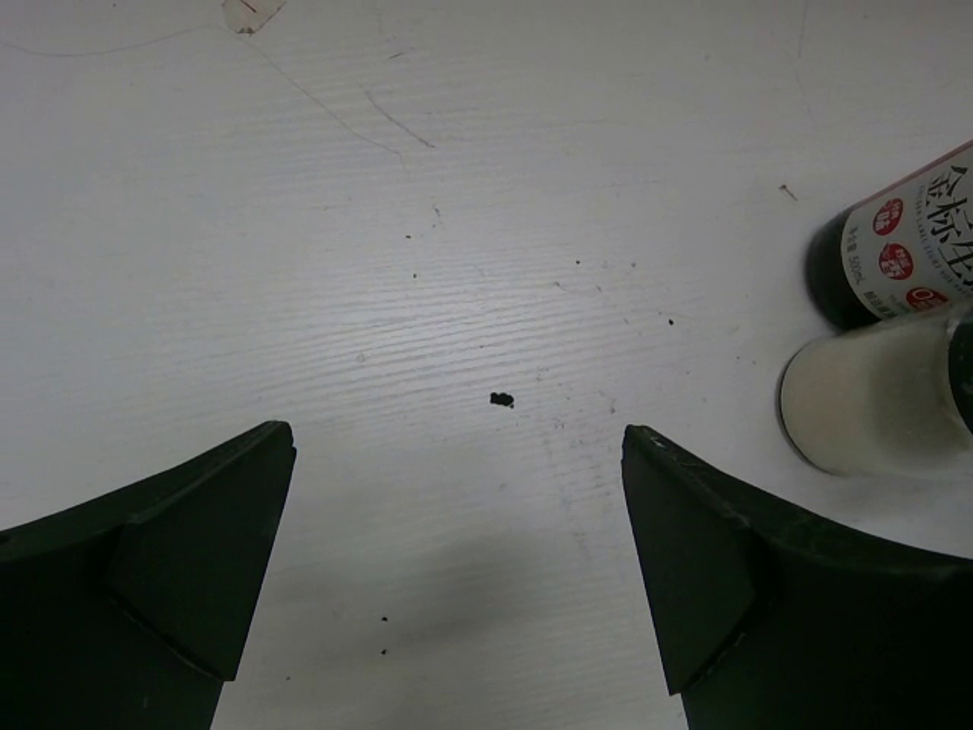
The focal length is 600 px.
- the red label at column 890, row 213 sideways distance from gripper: 17 centimetres right.
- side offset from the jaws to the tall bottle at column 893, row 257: 17 centimetres right.
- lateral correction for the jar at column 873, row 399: Right.
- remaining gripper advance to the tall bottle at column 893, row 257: 10 centimetres.
